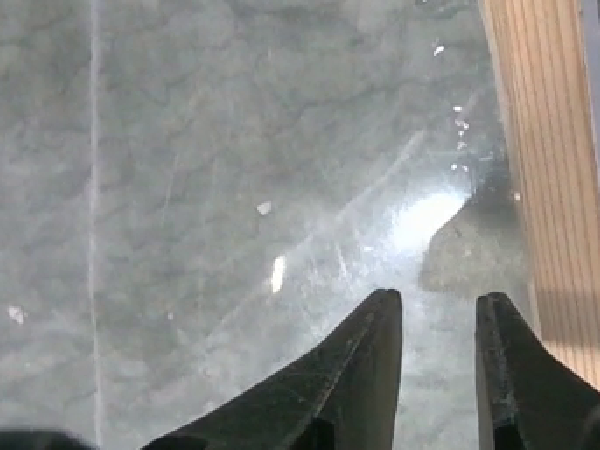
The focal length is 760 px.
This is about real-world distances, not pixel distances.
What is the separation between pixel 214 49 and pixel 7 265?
0.10m

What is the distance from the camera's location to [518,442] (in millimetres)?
73

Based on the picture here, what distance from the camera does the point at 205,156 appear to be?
0.19 metres

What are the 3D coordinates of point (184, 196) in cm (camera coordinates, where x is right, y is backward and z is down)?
(-2.7, -20.0, -0.7)

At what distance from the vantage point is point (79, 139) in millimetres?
209

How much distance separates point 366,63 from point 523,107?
0.116ft

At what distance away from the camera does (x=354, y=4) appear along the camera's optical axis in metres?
0.16

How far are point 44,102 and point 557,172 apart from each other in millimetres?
131

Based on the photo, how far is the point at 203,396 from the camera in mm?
226

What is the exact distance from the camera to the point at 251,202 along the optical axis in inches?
7.53

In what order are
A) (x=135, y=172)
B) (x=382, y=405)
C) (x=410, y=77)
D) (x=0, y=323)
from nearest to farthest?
(x=382, y=405), (x=410, y=77), (x=135, y=172), (x=0, y=323)

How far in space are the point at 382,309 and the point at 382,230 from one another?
4.7cm

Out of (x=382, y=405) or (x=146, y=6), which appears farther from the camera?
(x=146, y=6)

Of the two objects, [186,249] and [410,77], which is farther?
[186,249]

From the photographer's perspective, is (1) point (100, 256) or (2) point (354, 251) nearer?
(2) point (354, 251)

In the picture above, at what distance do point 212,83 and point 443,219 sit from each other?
6.2 centimetres

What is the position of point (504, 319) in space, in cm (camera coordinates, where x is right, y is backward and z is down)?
(3.3, -12.0, 1.5)

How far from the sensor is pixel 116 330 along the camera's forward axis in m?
0.23

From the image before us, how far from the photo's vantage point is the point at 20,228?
0.761ft

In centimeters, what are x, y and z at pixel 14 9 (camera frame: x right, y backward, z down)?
(-6.7, -20.2, -5.2)

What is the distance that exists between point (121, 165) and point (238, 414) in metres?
0.13

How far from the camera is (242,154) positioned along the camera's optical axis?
187 millimetres

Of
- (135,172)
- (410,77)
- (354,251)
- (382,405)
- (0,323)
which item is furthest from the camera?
(0,323)
